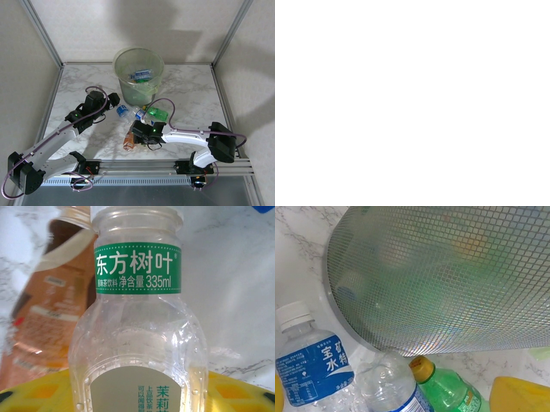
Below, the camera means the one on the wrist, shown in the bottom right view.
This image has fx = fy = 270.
Input: How much more forward travel do the fingers need to be level with the yellow cap at 421,368? Roughly is fine. Write numbers in words.
Output: Eighteen centimetres
Input: Could you work out how far sideways the hand has to go to line up with the yellow cap at 421,368? Roughly is fine. Write numbers in words.
Output: Four centimetres right
